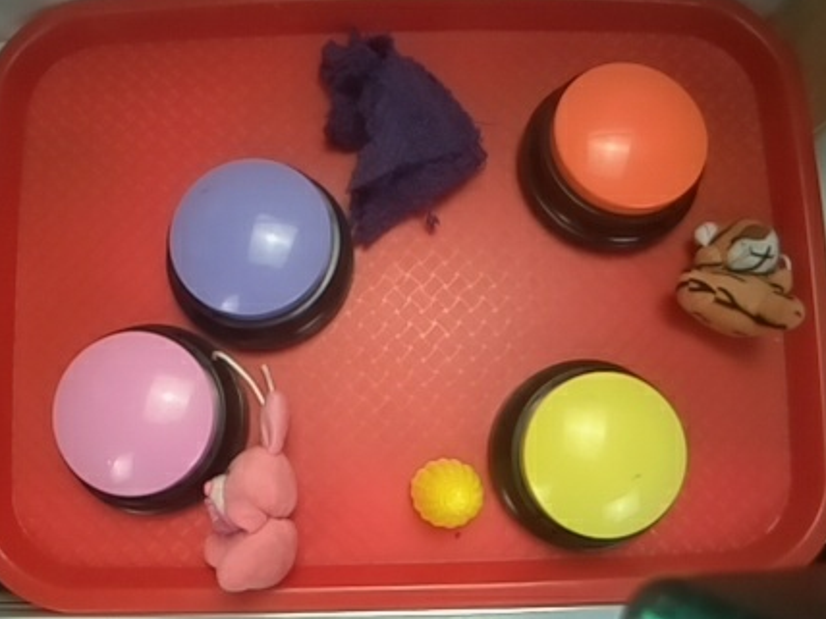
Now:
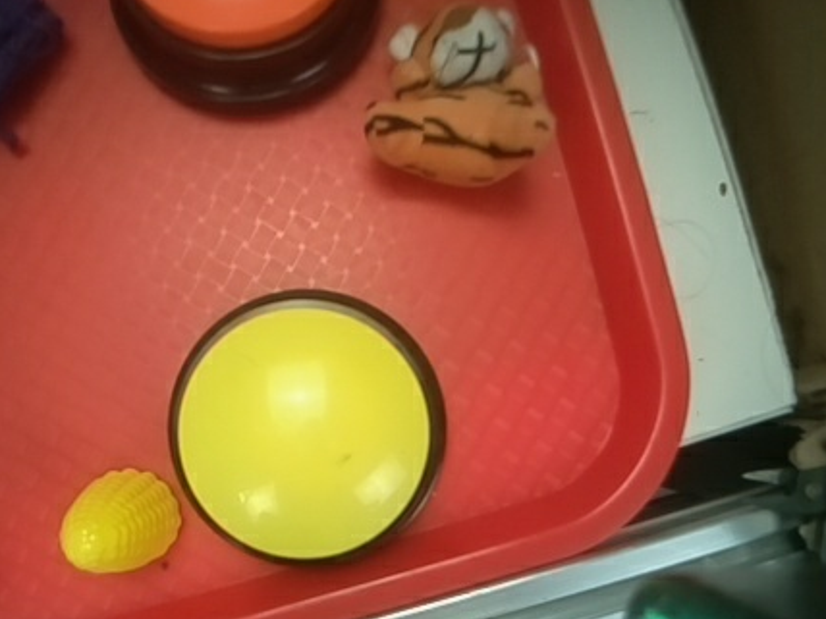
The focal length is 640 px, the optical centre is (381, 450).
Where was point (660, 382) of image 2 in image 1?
[823, 493]
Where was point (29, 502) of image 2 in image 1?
[374, 466]
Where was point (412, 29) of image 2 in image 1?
[713, 227]
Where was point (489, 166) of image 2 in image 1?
[750, 327]
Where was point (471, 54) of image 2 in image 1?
[759, 257]
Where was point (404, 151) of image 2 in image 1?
[699, 304]
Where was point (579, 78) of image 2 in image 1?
[810, 284]
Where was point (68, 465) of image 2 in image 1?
[409, 448]
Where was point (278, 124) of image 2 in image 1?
[607, 261]
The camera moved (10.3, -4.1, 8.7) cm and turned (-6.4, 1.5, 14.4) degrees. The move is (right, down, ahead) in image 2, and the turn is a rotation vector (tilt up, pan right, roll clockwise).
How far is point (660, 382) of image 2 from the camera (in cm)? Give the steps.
In image 1: (823, 493)
Lens distortion: too large to triangulate
Estimated depth ≈ 19.6 cm
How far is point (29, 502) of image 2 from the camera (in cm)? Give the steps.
In image 1: (374, 466)
Lens distortion: small
Without the rotation = (374, 466) rotated by (6.4, -1.5, -14.4) degrees = (353, 398)
Parallax in x = 353 - 29 = 324 px
Pixels from centre = 353 - 381 = -28 px
Depth = (focal length × move right - pixels from centre × move ahead) / parallax = (640 × 10.3 - (-28) × 8.7) / 324 = (6592 - (-243.6)) / 324 = 6835.6 / 324 = 21.1 cm
